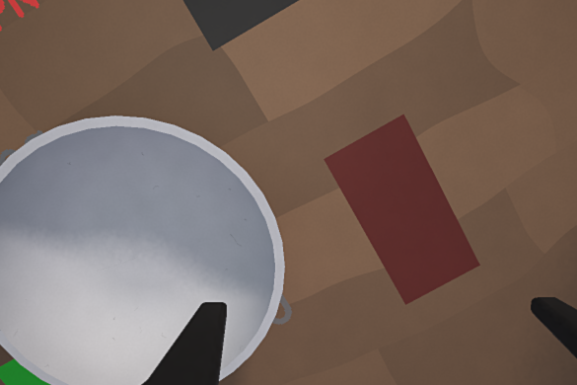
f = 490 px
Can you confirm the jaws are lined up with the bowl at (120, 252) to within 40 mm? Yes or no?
no

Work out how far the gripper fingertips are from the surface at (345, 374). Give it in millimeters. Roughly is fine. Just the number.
94

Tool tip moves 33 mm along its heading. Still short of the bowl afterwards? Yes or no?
yes

